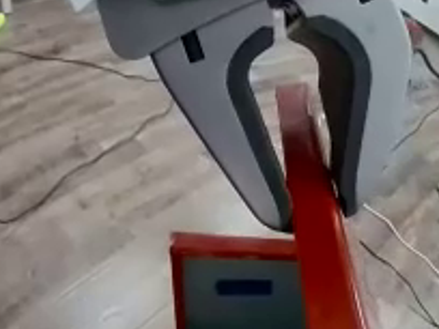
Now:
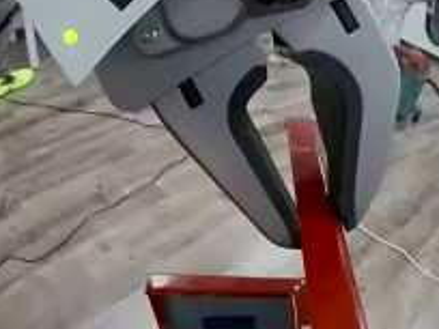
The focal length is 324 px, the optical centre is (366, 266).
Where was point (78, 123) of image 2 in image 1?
[53, 72]
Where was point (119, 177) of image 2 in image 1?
[97, 130]
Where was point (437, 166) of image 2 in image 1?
[424, 138]
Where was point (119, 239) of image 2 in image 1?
[99, 197]
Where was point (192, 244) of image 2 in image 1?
[176, 203]
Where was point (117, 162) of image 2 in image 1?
[94, 113]
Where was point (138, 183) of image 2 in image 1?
[118, 138]
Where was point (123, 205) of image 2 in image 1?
[103, 160]
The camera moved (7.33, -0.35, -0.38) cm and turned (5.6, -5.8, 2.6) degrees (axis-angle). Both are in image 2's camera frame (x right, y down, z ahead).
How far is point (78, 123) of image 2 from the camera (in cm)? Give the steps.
In image 1: (53, 72)
Lens distortion: too large to triangulate
Estimated depth: about 117.3 cm
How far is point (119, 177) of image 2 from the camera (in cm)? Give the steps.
In image 1: (97, 130)
Lens distortion: too large to triangulate
Estimated depth: about 106.5 cm
